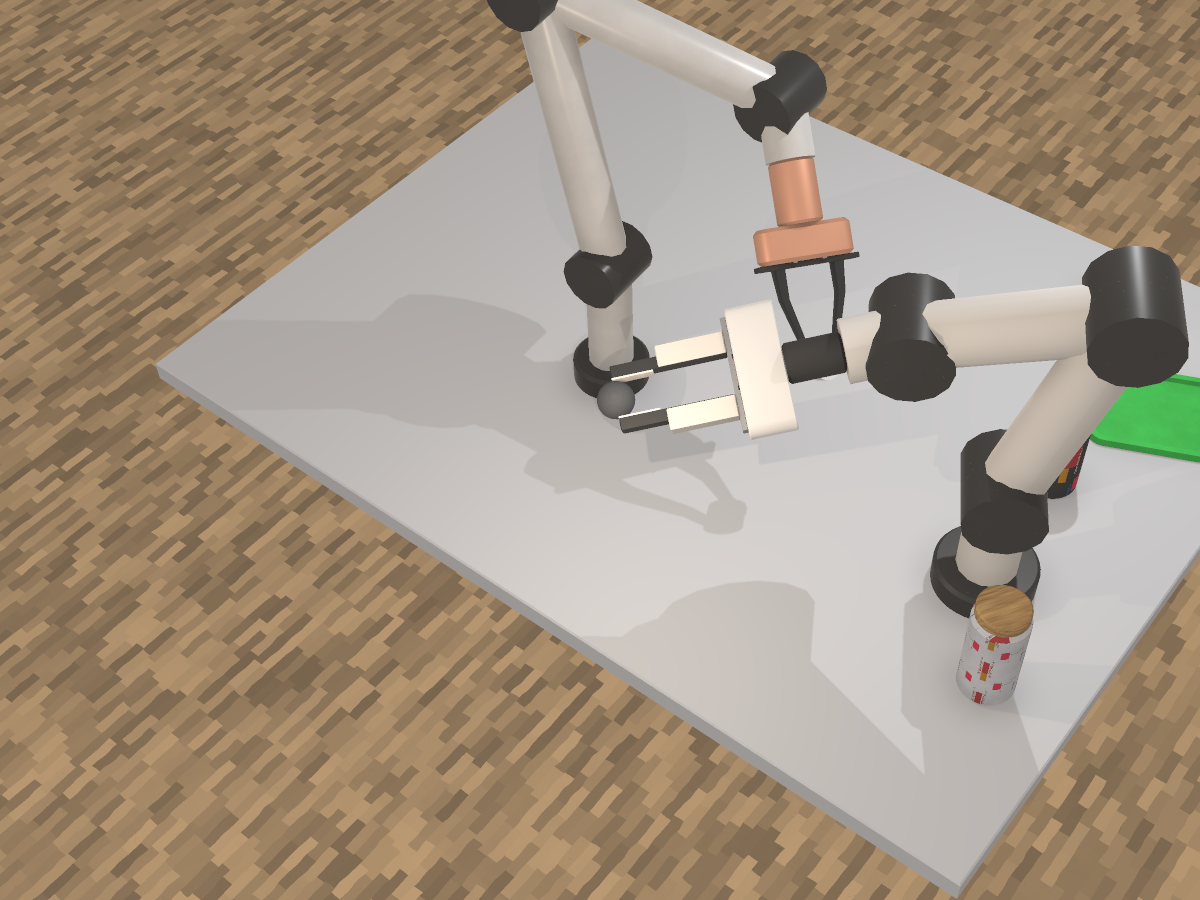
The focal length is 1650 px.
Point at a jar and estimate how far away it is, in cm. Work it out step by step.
Position in the image: (995, 645)
Edge pixels: (965, 637), (1025, 652)
Size in pixels = sqrt((1025 - 965)**2 + (652 - 637)**2) = 62 px
Real size ~ 6.1 cm
Distance = focal length * real size / size in pixels = 1650 * 6.1 / 62 = 162.3 cm
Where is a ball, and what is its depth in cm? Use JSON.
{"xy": [615, 399], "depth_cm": 169.6}
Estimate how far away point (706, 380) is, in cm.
207.1
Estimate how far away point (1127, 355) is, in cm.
150.3
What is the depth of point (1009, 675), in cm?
169.9
